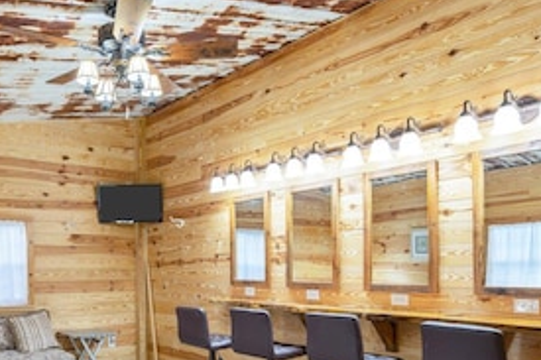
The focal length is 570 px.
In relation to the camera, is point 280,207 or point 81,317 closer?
point 280,207

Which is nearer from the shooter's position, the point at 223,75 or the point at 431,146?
the point at 431,146

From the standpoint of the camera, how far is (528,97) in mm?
3323

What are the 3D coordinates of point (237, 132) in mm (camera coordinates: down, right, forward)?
(-396, -323, 5173)

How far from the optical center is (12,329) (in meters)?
5.03

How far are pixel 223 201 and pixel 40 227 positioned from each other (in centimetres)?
204

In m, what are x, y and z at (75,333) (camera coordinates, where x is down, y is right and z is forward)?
(1.58, -2.02, 5.53)

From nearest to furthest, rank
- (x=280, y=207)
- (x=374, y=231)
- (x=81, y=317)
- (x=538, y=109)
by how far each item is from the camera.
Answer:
(x=538, y=109), (x=374, y=231), (x=280, y=207), (x=81, y=317)

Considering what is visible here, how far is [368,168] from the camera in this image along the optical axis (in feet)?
13.2

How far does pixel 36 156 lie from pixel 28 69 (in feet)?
6.20

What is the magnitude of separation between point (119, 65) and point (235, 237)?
2.04 meters

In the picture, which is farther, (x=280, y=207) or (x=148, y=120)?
(x=148, y=120)

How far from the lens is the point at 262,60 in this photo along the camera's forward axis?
4.97m

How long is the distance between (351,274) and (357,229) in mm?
318

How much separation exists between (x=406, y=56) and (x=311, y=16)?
728mm

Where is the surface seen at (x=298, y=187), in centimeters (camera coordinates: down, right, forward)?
(8, 19, 454)

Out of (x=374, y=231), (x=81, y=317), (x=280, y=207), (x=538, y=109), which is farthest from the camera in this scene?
(x=81, y=317)

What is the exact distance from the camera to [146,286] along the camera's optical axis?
20.2 ft

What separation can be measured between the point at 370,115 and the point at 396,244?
89 cm

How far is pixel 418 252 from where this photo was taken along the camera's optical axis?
3711 mm

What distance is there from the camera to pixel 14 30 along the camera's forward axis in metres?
3.19

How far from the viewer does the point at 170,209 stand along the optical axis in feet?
19.5

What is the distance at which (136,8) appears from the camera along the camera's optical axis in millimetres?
3004
